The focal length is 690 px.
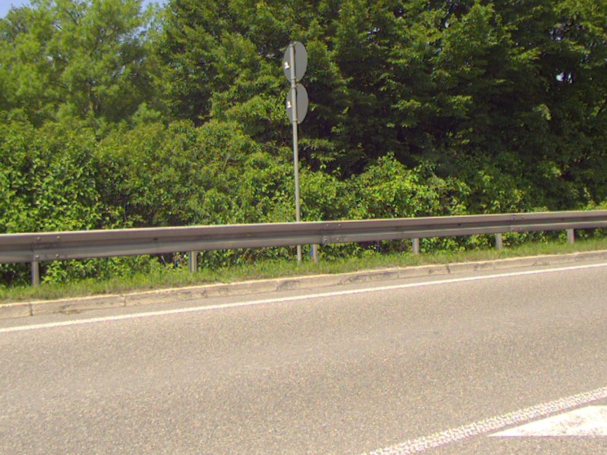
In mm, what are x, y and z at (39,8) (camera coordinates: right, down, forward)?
(-10438, -8308, 25726)

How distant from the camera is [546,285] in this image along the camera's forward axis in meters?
9.29

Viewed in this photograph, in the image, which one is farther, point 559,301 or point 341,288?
point 341,288

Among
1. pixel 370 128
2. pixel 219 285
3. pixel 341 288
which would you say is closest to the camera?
pixel 219 285

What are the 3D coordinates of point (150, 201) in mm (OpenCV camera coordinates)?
(-2790, -446, 12320)

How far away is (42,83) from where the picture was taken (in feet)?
83.8

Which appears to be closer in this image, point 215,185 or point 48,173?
point 48,173

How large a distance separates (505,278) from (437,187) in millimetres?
5196

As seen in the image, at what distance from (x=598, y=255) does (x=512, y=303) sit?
5176mm

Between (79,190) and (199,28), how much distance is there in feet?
17.6

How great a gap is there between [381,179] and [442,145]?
3107 mm

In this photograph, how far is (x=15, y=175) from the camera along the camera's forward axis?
9.74 metres

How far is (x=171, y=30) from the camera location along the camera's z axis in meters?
15.8

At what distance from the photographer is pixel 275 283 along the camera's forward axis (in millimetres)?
8543

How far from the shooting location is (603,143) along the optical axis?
2043cm

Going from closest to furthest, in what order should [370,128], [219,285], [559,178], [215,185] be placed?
[219,285]
[215,185]
[370,128]
[559,178]

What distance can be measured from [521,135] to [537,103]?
1.31 meters

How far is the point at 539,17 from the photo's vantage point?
16022 millimetres

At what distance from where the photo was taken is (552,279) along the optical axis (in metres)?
9.65

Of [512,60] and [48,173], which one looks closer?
[48,173]

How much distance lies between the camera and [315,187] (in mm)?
12922

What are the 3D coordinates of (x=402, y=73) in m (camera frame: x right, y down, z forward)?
(2.19, -3.34, 15.60)

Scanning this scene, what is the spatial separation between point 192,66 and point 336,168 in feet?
13.0
